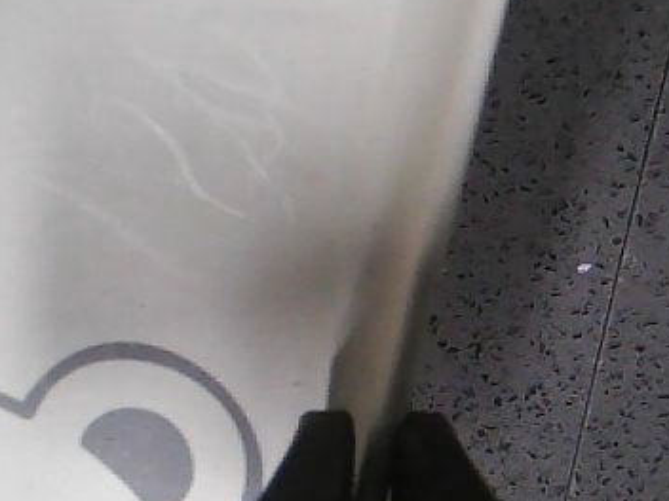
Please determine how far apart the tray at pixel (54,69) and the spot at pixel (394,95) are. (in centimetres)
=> 4.9 centimetres
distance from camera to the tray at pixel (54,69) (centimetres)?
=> 13.8 centimetres
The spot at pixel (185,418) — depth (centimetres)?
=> 13.4 centimetres
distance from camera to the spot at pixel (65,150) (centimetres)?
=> 13.6 centimetres
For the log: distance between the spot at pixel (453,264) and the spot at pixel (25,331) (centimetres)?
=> 14.6 centimetres
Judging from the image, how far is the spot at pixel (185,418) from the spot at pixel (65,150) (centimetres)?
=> 4.2 centimetres
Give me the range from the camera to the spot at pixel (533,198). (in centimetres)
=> 26.0 centimetres
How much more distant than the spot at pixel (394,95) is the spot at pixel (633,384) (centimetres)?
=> 11.8 centimetres
